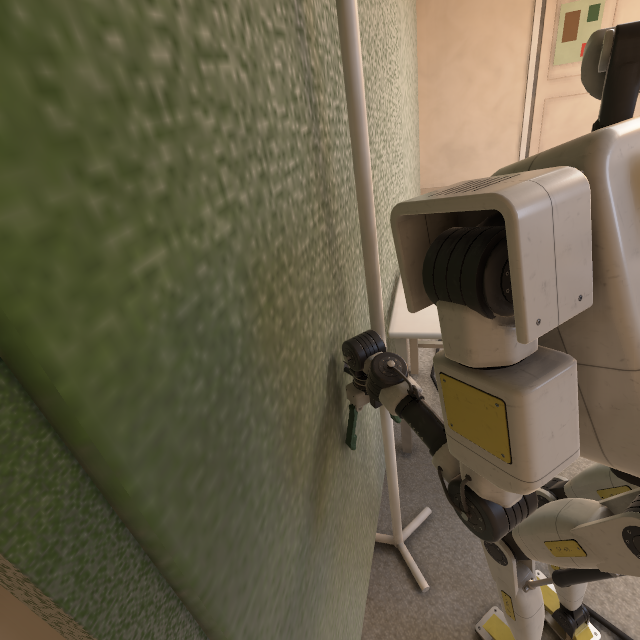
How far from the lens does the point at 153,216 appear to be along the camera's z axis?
318mm

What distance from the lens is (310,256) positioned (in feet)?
2.28

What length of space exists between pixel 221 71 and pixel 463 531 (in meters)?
1.69

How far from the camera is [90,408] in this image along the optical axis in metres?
0.26

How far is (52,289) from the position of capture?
0.24m

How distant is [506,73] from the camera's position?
4.50 metres

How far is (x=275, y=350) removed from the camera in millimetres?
553

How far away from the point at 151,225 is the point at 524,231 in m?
0.33

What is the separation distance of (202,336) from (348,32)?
59.5 cm

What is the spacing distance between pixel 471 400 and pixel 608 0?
5.54m

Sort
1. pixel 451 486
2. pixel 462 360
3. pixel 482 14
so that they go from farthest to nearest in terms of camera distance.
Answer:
pixel 482 14 > pixel 451 486 > pixel 462 360

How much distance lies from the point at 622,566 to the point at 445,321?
0.57 meters

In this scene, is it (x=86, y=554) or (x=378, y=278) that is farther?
(x=378, y=278)

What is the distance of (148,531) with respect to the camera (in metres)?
0.32

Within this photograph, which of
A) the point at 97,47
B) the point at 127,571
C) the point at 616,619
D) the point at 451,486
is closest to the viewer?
the point at 97,47

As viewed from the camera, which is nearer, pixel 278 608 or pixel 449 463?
pixel 278 608

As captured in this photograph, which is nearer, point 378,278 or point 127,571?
point 127,571

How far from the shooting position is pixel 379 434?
1485 millimetres

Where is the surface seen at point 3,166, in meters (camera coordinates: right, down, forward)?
(-0.172, -0.083, 0.210)

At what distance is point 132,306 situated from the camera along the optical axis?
0.30 m

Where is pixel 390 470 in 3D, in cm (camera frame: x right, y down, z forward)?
(22.9, 49.0, 125.6)

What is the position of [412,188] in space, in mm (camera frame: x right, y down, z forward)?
(711, -1011, 2969)

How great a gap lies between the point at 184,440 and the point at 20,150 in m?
0.26
